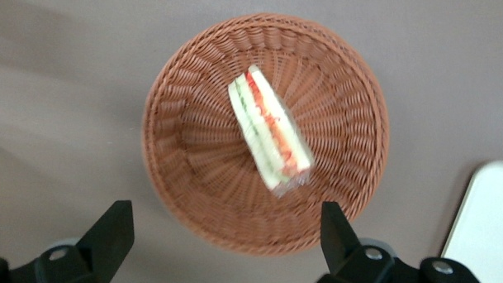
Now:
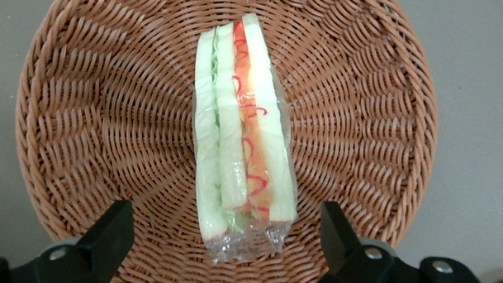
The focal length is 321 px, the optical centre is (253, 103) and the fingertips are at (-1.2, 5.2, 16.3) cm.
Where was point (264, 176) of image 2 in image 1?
[289, 150]
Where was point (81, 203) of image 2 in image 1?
[194, 207]
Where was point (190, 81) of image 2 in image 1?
[231, 115]
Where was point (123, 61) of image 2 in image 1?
[188, 117]
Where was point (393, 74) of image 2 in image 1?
[362, 97]
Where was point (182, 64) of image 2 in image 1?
[223, 107]
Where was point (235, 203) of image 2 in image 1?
[280, 168]
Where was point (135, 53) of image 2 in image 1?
[193, 109]
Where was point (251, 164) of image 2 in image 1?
[281, 147]
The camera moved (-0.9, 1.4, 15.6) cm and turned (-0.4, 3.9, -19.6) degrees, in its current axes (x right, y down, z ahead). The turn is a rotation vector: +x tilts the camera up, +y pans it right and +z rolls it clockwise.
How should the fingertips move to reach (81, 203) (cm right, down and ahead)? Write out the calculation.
Same point in image 1: (194, 207)
Lens distortion: small
Corrected for the turn = (194, 207) rotated by (0.4, -3.9, 19.6) degrees = (140, 177)
Parallax in x = 140 - 81 = 59 px
Pixels from centre = 140 - 253 = -113 px
Depth = (focal length * move right - pixels from centre * move ahead) / parallax = (321 * (-0.9) - (-113) * 15.6) / 59 = (-288.9 - (-1762.8)) / 59 = 1473.9 / 59 = 25.0 cm
Right of the camera ~ -13.6 cm
Down from the camera ~ 7.8 cm
From the fingertips = (right, down, depth) - fingertips = (-13.6, 7.8, 25.0) - (-1.2, 5.2, 16.3) = (-12.4, 2.6, 8.7) cm
If I closed now, would that point be between the fingertips? no
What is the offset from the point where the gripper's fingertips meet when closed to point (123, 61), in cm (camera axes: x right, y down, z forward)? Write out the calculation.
Same point in image 1: (188, 117)
Lens distortion: small
Corrected for the turn = (188, 117) rotated by (0.4, -3.9, 19.6) degrees = (165, 88)
Parallax in x = 165 - 123 = 42 px
Pixels from centre = 165 - 253 = -88 px
Depth = (focal length * move right - pixels from centre * move ahead) / parallax = (321 * (-0.9) - (-88) * 15.6) / 42 = (-288.9 - (-1372.8)) / 42 = 1083.9 / 42 = 25.8 cm
Right of the camera = (x - centre x) * depth / focal length = (123 - 253) * 25.8 / 321 = -10.4 cm
Down from the camera = (y - centre y) * depth / focal length = (61 - 103) * 25.8 / 321 = -3.4 cm
From the fingertips = (right, down, depth) - fingertips = (-10.4, -3.4, 25.8) - (-1.2, 5.2, 16.3) = (-9.2, -8.6, 9.5) cm
If I closed now, would that point be between the fingertips? no
